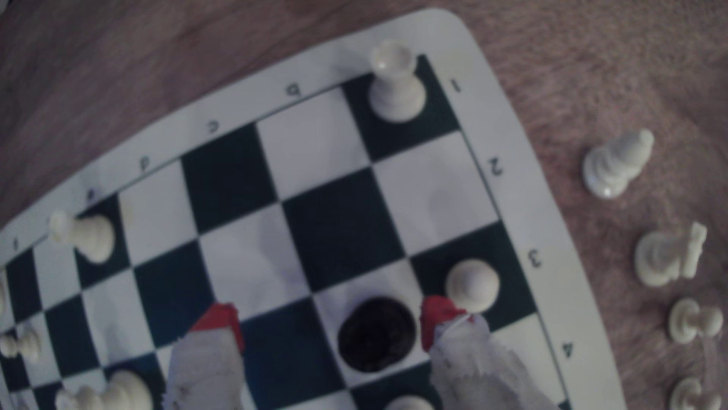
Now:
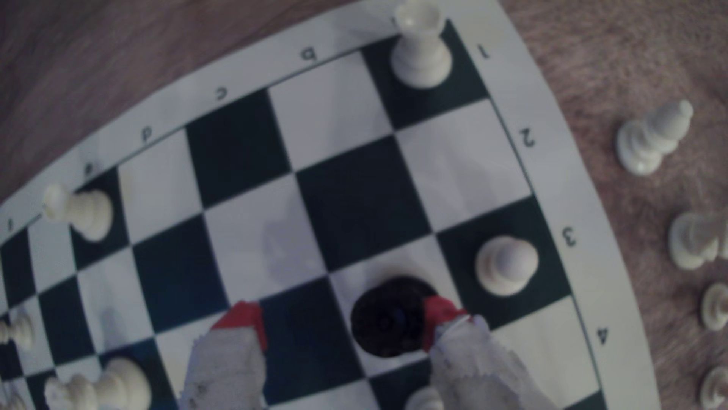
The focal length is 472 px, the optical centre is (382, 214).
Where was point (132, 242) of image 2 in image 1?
[133, 264]
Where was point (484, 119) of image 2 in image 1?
[455, 150]
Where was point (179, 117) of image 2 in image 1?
[175, 148]
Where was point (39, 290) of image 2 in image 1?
[45, 307]
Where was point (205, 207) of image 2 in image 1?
[200, 233]
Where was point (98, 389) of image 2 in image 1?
[104, 399]
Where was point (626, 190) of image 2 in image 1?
[591, 212]
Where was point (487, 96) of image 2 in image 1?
[458, 128]
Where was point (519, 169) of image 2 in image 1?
[487, 197]
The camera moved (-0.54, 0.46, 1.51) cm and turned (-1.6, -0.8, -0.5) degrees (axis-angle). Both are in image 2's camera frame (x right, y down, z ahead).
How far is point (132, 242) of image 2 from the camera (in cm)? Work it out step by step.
Match in image 1: (133, 264)
Lens distortion: too large to triangulate
Estimated depth ~ 16.2 cm
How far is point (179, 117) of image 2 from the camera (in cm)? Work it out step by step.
Match in image 1: (175, 148)
Lens distortion: too large to triangulate
Estimated depth ~ 17.0 cm
